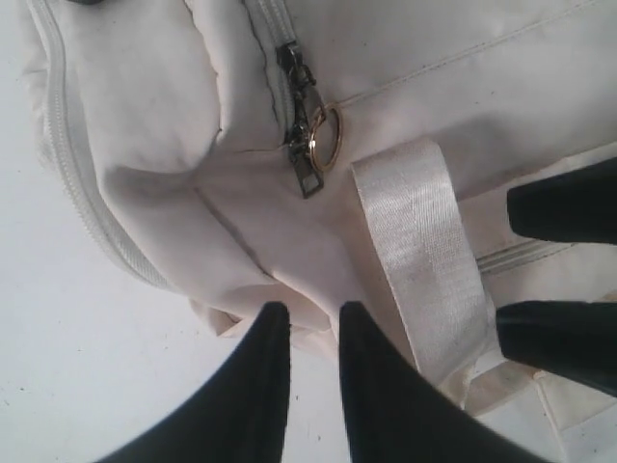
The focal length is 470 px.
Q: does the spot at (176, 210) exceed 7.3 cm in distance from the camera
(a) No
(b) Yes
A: (b) Yes
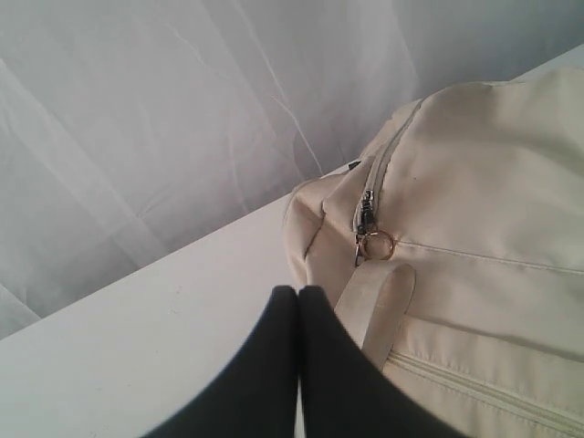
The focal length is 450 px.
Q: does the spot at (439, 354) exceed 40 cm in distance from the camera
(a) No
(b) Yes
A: (a) No
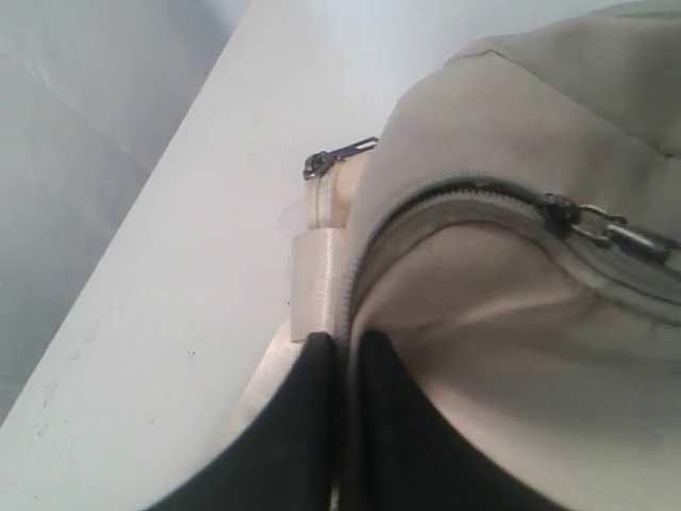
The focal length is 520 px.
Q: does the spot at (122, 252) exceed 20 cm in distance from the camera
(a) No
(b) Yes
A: (b) Yes
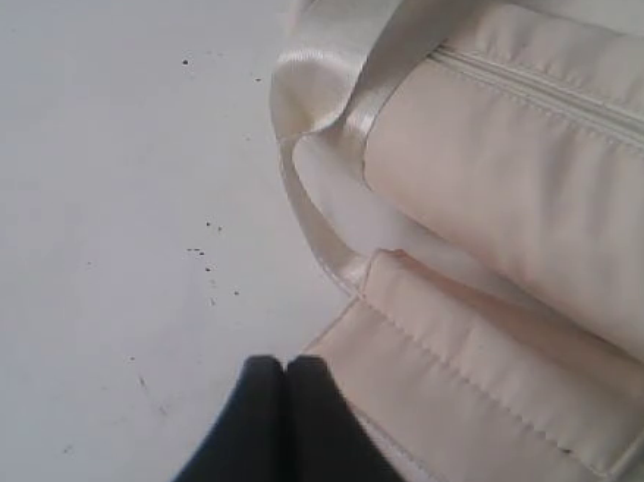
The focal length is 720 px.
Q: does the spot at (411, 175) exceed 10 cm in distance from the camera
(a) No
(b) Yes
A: (b) Yes
